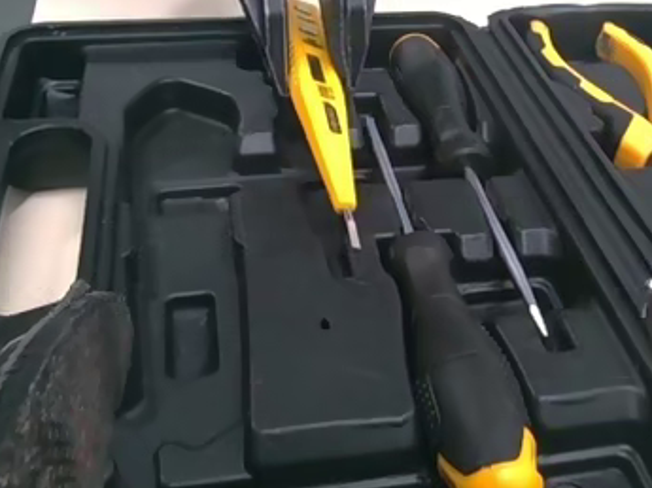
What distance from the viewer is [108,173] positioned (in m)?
0.239

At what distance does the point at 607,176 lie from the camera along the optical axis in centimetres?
24.0

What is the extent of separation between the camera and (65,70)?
0.300m

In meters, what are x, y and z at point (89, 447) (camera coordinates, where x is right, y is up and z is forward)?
(-0.027, -0.023, 0.084)

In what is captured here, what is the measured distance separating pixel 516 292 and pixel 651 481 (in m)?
0.062

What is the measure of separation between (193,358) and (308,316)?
34 mm

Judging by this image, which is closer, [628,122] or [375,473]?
[375,473]

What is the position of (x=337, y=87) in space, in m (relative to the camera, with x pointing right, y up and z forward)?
(0.004, 0.053, 0.252)

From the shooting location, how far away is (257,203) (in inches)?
9.30

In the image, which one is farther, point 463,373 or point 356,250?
point 356,250

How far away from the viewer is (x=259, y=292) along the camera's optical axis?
0.208 meters

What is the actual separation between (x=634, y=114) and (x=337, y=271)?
0.432ft

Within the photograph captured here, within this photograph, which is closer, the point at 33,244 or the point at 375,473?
the point at 375,473

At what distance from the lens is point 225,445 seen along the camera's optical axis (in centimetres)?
18.3

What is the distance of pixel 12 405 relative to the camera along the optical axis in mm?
66

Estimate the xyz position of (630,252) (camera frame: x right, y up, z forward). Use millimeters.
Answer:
(91, -3, 219)

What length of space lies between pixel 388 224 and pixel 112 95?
0.116 metres

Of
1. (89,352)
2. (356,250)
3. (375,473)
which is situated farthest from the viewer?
(356,250)

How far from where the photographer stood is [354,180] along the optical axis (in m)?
0.252

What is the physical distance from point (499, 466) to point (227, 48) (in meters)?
0.204

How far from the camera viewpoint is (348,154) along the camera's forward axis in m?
0.235

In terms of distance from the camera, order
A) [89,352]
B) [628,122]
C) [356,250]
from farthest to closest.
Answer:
[628,122], [356,250], [89,352]

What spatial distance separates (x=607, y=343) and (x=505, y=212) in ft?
0.184
